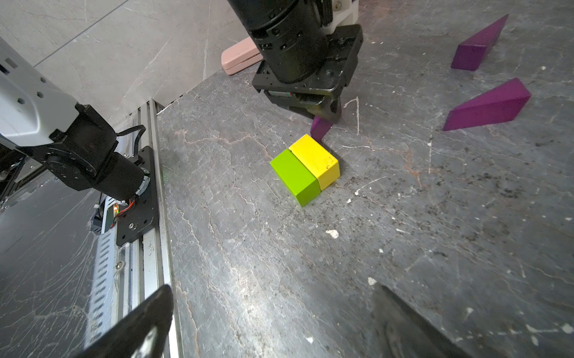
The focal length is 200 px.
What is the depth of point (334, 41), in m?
0.186
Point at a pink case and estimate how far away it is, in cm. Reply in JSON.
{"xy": [242, 55], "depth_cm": 44.2}
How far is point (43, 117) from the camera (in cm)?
23.2
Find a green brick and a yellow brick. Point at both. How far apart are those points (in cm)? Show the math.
Green brick: at (296, 175), depth ≈ 22.8 cm
Yellow brick: at (311, 154), depth ≈ 23.5 cm
Offset in the image plane ≈ 3.0 cm
Depth offset = 23.5 − 22.8 = 0.7 cm
Straight-line distance = √(offset in the image plane² + depth offset²) = √(3.0² + 0.7²) = 3.1 cm
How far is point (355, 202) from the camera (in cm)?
21.9
